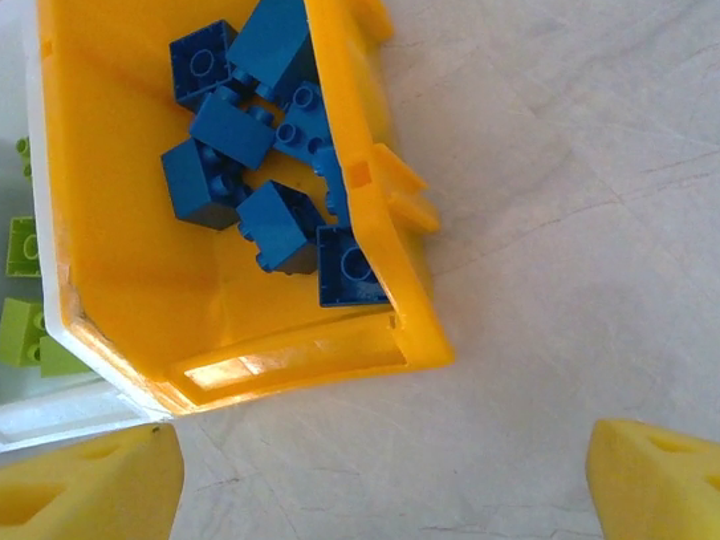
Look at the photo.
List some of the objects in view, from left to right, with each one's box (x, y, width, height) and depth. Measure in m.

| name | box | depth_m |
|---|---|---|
| green toy block | [5, 216, 36, 61] | 0.276 |
| green toy block | [16, 137, 16, 45] | 0.286 |
| green toy block | [40, 336, 50, 41] | 0.241 |
| blue toy block | [162, 139, 87, 91] | 0.217 |
| blue toy block | [170, 20, 81, 91] | 0.241 |
| blue toy block | [190, 88, 84, 82] | 0.219 |
| blue toy block | [237, 180, 88, 95] | 0.202 |
| blue toy block | [273, 82, 58, 83] | 0.217 |
| blue toy block | [313, 142, 37, 85] | 0.189 |
| blue toy block | [317, 226, 72, 82] | 0.203 |

